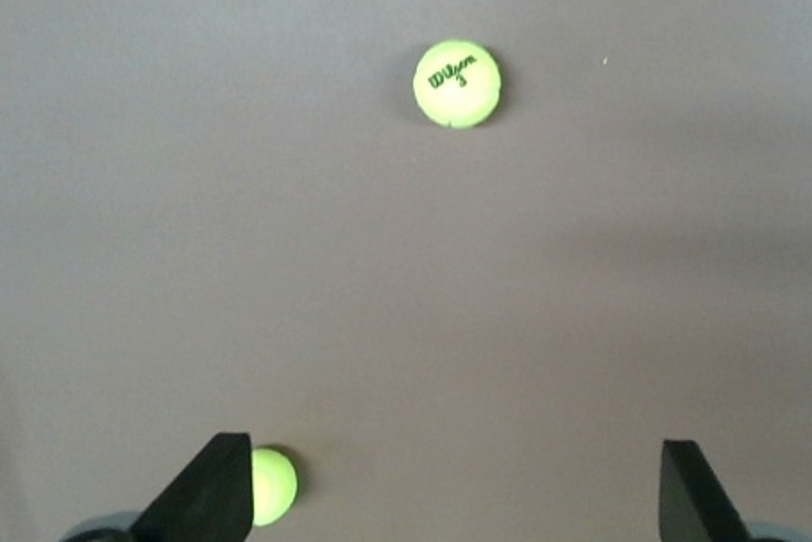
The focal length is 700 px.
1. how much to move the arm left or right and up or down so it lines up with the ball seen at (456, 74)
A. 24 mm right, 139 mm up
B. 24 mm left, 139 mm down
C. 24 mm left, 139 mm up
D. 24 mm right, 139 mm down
C. 24 mm left, 139 mm up
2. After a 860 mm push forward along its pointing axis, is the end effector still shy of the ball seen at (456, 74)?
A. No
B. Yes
A. No
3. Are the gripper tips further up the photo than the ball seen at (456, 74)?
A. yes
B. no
B. no
